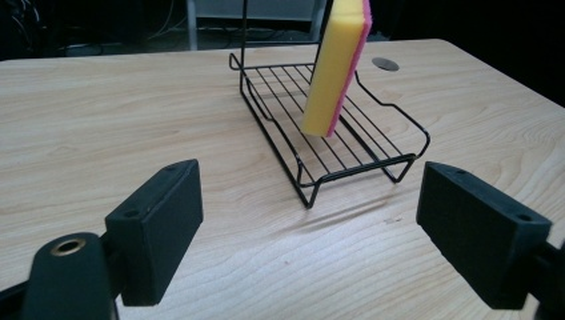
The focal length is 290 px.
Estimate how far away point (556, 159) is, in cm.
38.3
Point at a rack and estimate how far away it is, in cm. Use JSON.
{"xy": [320, 160], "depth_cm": 30.8}
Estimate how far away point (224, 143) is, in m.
0.30
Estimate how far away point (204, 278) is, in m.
0.21
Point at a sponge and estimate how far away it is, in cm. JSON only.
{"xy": [349, 20], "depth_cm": 20.8}
